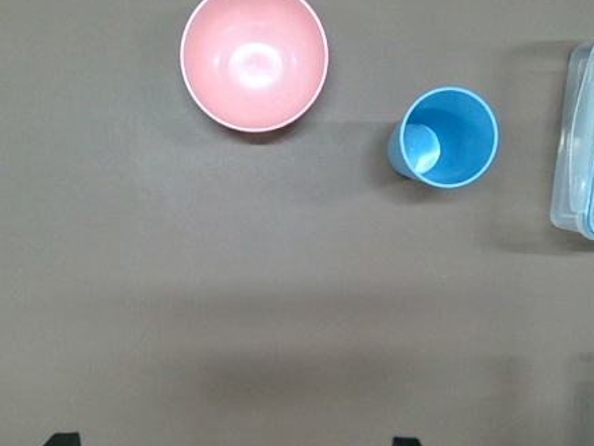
Give me the depth of the spot at pixel (x=354, y=401). In centimeters, please. A rough figure will do. Spell it out.
fifty-six centimetres
Give me the depth of the spot at pixel (x=128, y=93). In centimeters, please. A rough figure will do. Spell it out.
fifty-four centimetres
Give me the depth of the spot at pixel (x=576, y=217). In centimeters, please. A rough figure will do. Spell it out.
fifty-one centimetres
Give me the depth of the spot at pixel (x=229, y=223). In centimeters, please. A rough figure will do. Spell it out.
fifty-five centimetres
